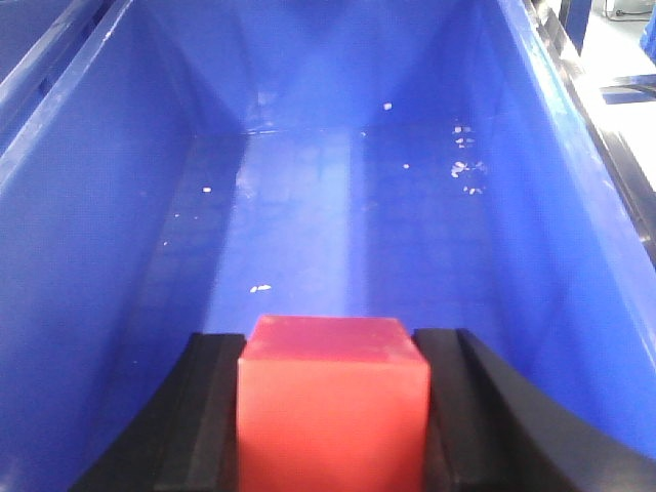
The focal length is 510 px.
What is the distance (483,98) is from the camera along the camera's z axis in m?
0.456

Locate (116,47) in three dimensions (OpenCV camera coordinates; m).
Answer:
(-0.180, -0.154, 0.440)

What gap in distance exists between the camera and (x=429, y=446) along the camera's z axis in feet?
0.289

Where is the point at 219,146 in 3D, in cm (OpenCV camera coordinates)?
(-12.1, -9.3, 57.9)

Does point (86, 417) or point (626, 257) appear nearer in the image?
point (626, 257)

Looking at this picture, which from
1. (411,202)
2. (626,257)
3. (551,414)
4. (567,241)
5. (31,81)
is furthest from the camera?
(411,202)

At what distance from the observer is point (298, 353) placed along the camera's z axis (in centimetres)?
9.3

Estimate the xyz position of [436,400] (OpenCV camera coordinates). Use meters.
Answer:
(0.019, 0.030, 0.088)

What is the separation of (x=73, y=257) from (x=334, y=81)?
12.30 inches

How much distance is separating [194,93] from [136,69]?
9.1 centimetres

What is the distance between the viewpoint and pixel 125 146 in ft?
1.447

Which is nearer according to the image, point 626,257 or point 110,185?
point 626,257

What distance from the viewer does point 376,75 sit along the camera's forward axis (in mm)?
531

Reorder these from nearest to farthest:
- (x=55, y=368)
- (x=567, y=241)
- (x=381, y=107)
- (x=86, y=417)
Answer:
(x=567, y=241), (x=55, y=368), (x=86, y=417), (x=381, y=107)

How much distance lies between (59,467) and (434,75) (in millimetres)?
466

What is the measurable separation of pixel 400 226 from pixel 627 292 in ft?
0.878

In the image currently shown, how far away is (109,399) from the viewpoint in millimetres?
385

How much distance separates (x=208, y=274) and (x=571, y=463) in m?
0.416

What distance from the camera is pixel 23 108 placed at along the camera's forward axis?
0.392m

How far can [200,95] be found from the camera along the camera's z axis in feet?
1.836

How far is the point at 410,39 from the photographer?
0.502m

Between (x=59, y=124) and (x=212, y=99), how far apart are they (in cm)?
22.5

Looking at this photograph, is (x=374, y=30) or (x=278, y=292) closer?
(x=278, y=292)
